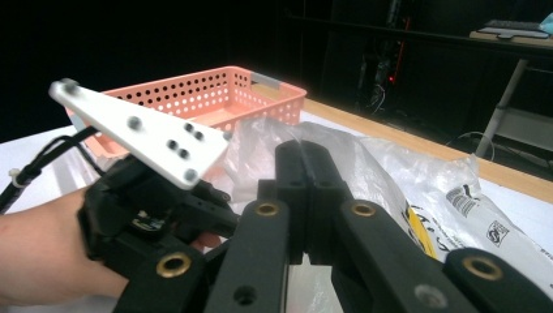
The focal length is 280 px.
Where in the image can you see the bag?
[391,170]

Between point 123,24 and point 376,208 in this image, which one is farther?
point 123,24

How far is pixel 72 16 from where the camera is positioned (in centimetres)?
91.0

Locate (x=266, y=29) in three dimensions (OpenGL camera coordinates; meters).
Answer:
(-0.049, 0.671, -1.494)

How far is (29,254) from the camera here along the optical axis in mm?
160

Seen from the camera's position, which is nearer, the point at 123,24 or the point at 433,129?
the point at 123,24

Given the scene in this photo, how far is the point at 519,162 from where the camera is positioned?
1.463m

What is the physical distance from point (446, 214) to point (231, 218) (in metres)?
0.247

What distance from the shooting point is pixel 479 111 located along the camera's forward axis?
144.9 centimetres

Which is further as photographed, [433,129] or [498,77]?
[433,129]

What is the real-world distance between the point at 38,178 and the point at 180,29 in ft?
3.299

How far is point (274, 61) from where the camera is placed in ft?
5.183

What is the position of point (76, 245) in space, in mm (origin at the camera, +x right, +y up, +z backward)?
(-114, -51, -160)

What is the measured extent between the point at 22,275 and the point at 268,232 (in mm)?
179

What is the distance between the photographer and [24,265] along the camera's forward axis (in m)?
0.159

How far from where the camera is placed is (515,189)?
1.235 ft

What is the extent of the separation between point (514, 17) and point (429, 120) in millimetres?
623

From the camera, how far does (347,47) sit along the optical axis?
4.961ft
